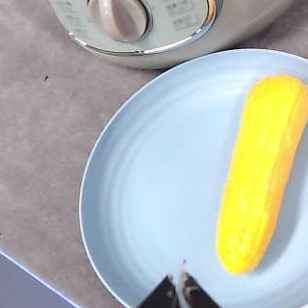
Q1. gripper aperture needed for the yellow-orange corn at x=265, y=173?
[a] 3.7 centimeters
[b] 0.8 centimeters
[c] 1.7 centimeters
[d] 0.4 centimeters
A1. a

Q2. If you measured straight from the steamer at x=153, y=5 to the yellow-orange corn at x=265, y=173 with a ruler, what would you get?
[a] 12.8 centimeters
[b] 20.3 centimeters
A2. a

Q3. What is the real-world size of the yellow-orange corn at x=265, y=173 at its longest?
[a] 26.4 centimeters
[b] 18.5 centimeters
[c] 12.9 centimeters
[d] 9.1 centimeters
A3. c

